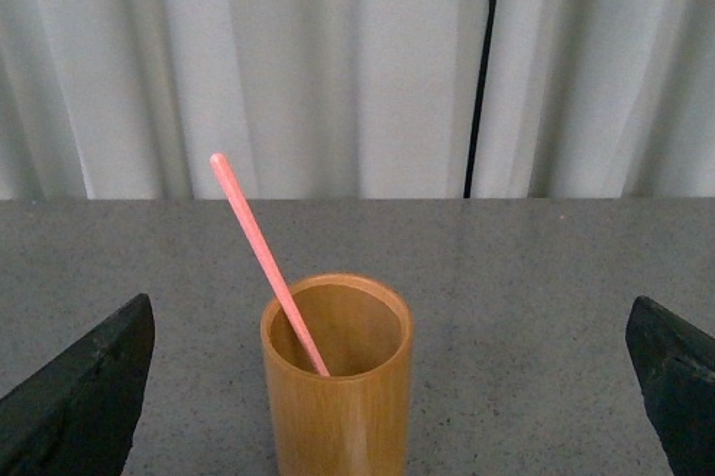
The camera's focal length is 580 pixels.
forward gap from the fingertips along the tool axis to the cup seen at (339, 424):
11 cm
wrist-cam fingertip alignment to the cup seen at (339, 424):
left 0 cm; down 18 cm
